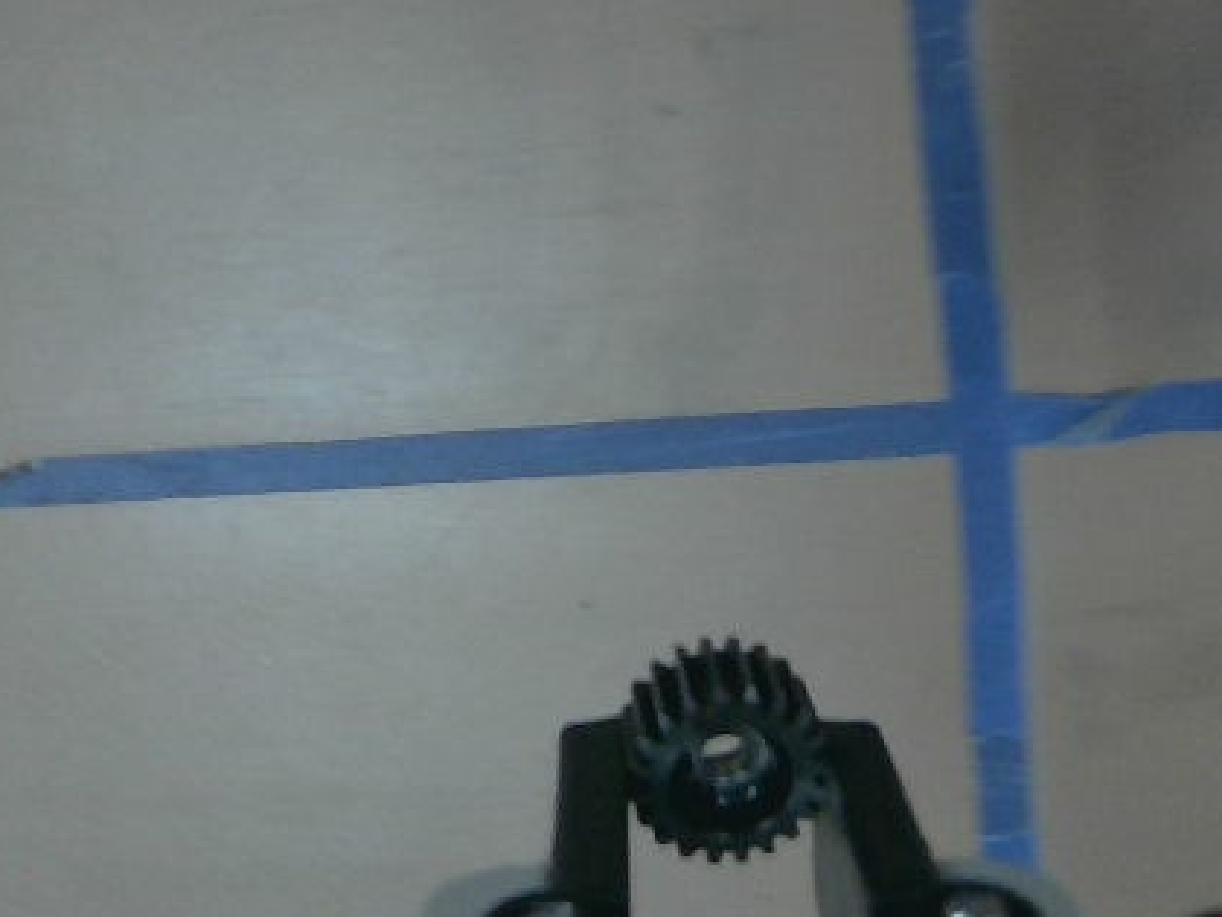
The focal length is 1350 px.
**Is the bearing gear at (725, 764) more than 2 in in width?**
No

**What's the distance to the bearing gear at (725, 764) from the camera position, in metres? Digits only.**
0.144

